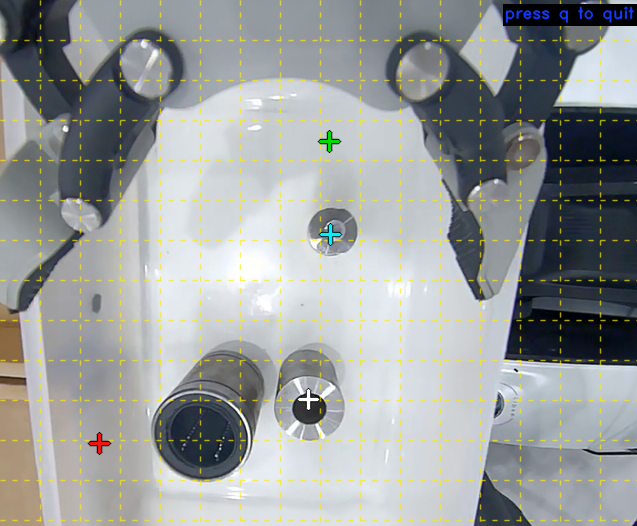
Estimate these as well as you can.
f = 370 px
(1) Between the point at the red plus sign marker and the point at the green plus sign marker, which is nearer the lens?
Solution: the point at the red plus sign marker
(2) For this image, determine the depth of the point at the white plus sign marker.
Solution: 19.5 cm
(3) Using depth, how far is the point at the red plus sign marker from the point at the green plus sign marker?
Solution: 22.6 cm
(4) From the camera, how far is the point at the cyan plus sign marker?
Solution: 21.3 cm
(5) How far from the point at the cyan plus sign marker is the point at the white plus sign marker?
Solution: 9.2 cm
